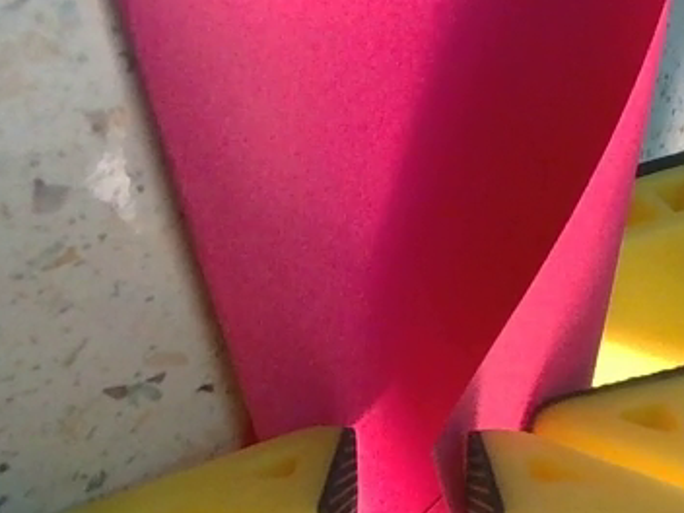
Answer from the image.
Quick sanity check: pixel <449, 335> more than 7 centimetres out from the camera?
Yes.
How far back from the lens is pixel <438, 271> in cm? Roughly is fine. Say it as you would aloud.
Nine centimetres.
Depth check: which is nearer the camera, pixel <150, 494> or pixel <510, 383>?
Pixel <150, 494>.
Camera-to-pixel <399, 346> range in cm? Roughly is fine. Say it as you would aloud.
Nine centimetres.
